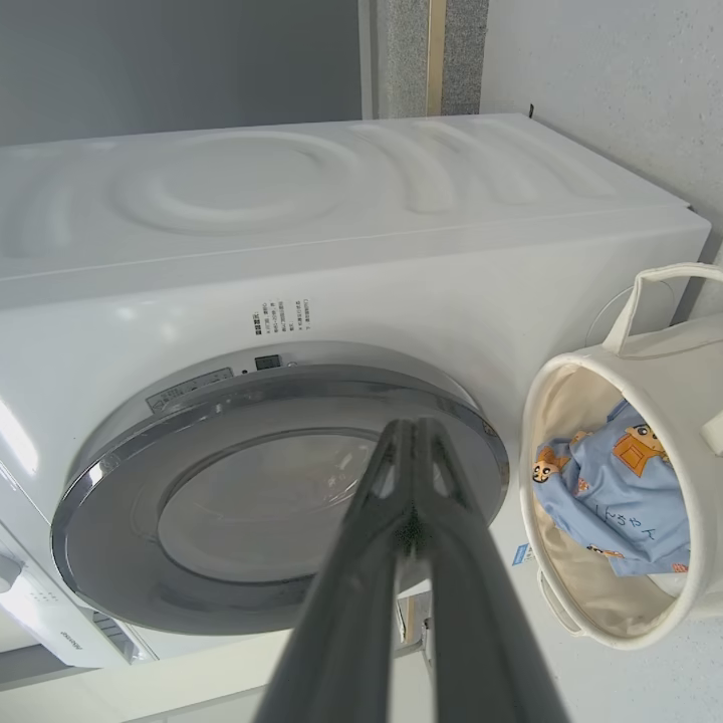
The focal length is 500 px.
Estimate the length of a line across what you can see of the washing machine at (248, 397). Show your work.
True size ≈ 68.6 cm
Edges: (228, 130), (266, 632)
Size in pixels = sqrt((266 - 228)^2 + (632 - 130)^2) = 503 px
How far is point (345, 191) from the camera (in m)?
0.530
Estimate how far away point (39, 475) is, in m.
0.467
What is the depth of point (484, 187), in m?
0.562
